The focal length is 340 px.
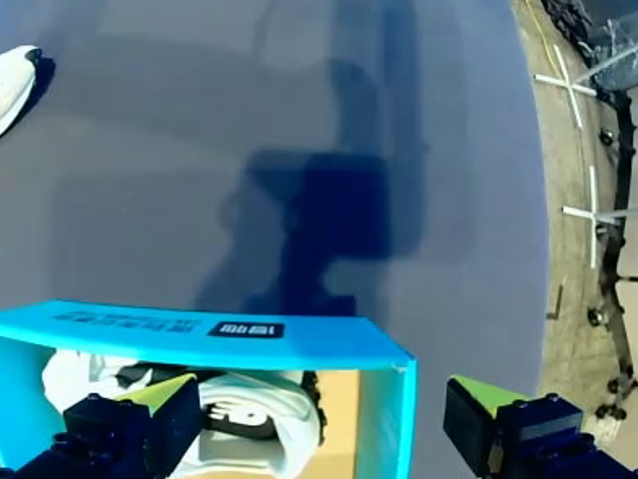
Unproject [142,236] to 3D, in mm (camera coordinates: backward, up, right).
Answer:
(-324, 4, -184)

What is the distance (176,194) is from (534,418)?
0.344 m

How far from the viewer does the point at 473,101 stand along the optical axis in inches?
14.10

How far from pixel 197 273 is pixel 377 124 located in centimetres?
24.1

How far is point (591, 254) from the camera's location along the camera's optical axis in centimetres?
117.6

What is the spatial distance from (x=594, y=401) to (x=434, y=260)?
1685 millimetres

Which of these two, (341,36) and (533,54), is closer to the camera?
(341,36)

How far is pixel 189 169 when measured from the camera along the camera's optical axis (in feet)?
1.086

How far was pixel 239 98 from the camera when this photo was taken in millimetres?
338

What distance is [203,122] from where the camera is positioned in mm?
334

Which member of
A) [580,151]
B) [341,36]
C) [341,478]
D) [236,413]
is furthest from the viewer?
[580,151]

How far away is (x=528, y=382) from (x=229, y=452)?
1.164 ft

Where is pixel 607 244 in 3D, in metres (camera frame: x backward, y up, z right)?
(-1.195, -0.009, 1.359)

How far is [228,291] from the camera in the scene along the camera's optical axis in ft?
1.075

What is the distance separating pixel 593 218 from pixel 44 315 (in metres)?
1.758

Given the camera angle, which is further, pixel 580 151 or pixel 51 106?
pixel 580 151

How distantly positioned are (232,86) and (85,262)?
252 millimetres

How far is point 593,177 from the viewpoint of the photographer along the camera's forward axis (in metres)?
1.197

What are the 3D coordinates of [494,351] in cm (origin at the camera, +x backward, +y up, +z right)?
(-34.5, -12.8, 20.2)

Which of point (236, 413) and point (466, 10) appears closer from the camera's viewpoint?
point (236, 413)

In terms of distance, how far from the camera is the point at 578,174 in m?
1.197

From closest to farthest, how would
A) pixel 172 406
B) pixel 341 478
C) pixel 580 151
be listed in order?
pixel 172 406, pixel 341 478, pixel 580 151

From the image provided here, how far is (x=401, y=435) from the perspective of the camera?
0.193 meters
